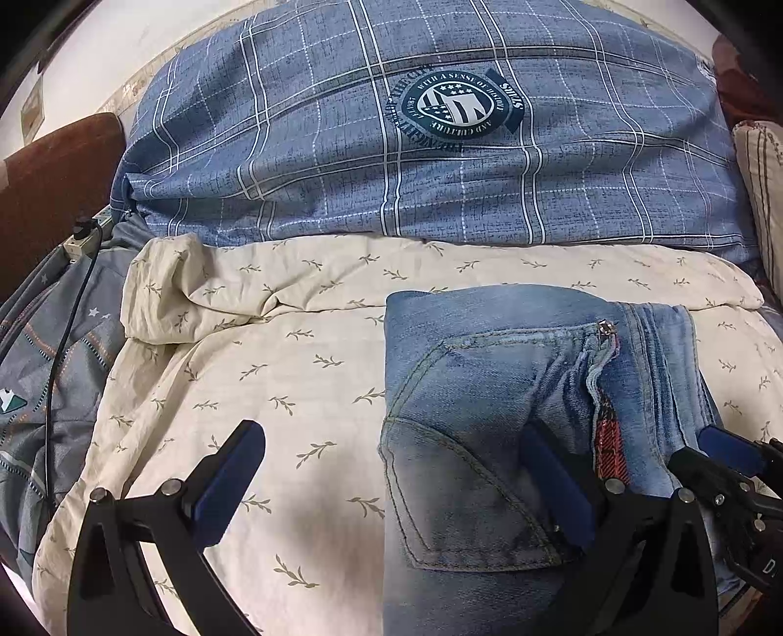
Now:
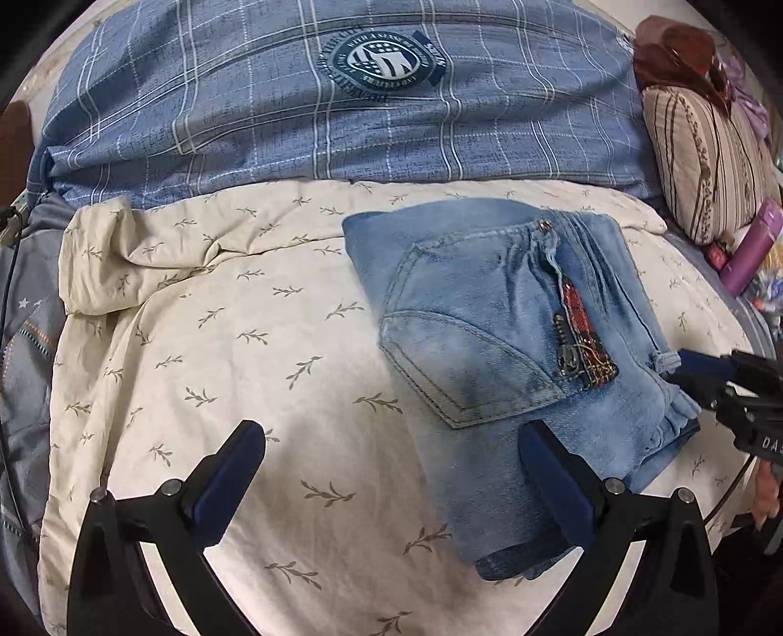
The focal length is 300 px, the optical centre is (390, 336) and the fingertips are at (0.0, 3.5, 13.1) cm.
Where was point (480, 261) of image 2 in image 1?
[511, 375]
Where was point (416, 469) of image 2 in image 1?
[380, 587]
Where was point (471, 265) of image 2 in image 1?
[497, 379]
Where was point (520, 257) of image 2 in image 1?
[560, 375]
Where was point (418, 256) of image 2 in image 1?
[440, 356]
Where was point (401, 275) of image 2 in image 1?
[415, 375]
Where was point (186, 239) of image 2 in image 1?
[247, 286]
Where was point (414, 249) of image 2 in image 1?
[439, 346]
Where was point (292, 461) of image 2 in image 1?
[275, 536]
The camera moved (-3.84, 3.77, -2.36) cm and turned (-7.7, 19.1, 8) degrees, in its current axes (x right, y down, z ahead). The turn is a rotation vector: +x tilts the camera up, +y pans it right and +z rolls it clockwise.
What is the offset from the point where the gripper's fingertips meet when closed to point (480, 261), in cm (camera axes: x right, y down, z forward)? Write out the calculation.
In image 1: (511, 375)
Lens distortion: small
With the camera's turn undone = (511, 375) rotated by (7.7, -19.1, -8) degrees = (406, 324)
Disparity in x = 406 - 480 = -74 px
Pixels from centre = 406 - 390 = 16 px
Depth = (focal length · move right - pixels from centre · move ahead) / disparity = (300 · (-3.84) - 16 · (-2.36)) / (-74) = (-1152 - (-37.76)) / (-74) = -1114.24 / (-74) = 15.1 cm
Right of the camera ≈ 4.8 cm
Down from the camera ≈ -4.0 cm
From the fingertips = (right, down, depth) - fingertips = (4.8, -4.0, 15.1) - (0.0, 3.5, 13.1) = (4.8, -7.5, 2.0) cm
Is that point where the fingertips would close? no
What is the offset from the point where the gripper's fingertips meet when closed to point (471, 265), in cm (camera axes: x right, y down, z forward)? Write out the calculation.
In image 1: (497, 379)
Lens distortion: small
With the camera's turn undone = (497, 379) rotated by (7.7, -19.1, -8) degrees = (394, 329)
Disparity in x = 394 - 471 = -77 px
Pixels from centre = 394 - 390 = 4 px
Depth = (focal length · move right - pixels from centre · move ahead) / disparity = (300 · (-3.84) - 4 · (-2.36)) / (-77) = (-1152 - (-9.44)) / (-77) = -1142.56 / (-77) = 14.8 cm
Right of the camera ≈ 4.2 cm
Down from the camera ≈ -3.6 cm
From the fingertips = (right, down, depth) - fingertips = (4.2, -3.6, 14.8) - (0.0, 3.5, 13.1) = (4.2, -7.1, 1.7) cm
Is that point where the fingertips would close? no
